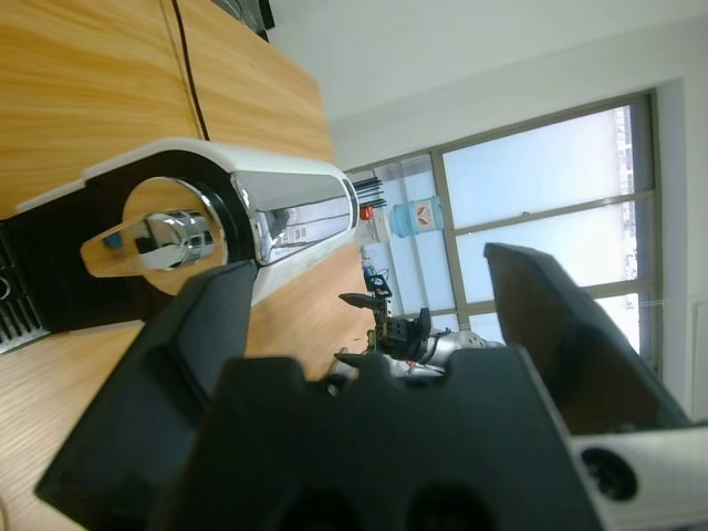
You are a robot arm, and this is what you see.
deeper object, the point at (228, 159) vs the point at (665, 333): point at (665, 333)
the point at (123, 50) vs the point at (417, 241) nearer: point at (123, 50)
the point at (439, 302) depth value (cm): 240
